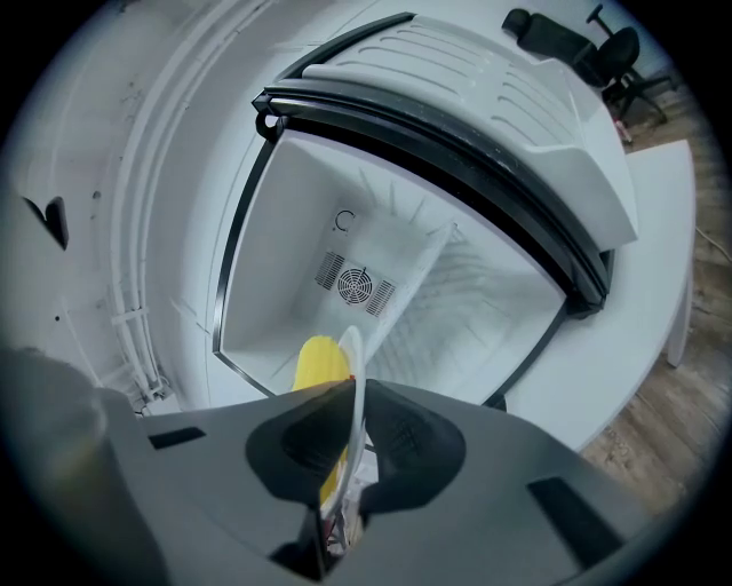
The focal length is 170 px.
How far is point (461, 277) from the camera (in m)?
0.35
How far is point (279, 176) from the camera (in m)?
0.19
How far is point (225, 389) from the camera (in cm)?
133.7
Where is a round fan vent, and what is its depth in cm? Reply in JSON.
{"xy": [355, 284], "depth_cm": 40.1}
